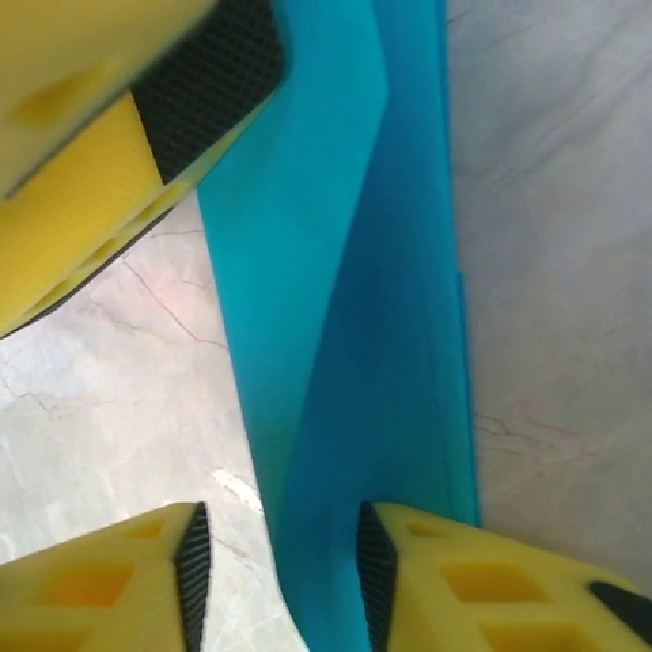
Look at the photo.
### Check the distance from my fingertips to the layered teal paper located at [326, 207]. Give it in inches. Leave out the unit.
2.2

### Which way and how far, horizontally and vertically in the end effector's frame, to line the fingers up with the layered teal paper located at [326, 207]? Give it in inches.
right 0.2, up 2.1

